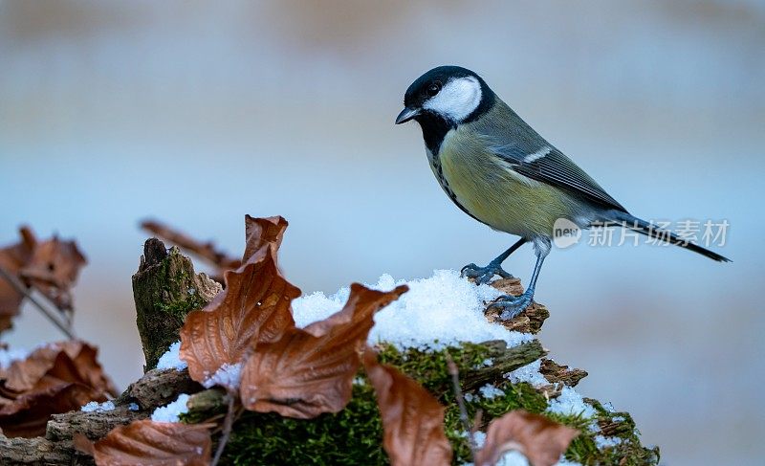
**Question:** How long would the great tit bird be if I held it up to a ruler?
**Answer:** around 13.2 cm

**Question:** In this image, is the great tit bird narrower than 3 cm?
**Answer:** no

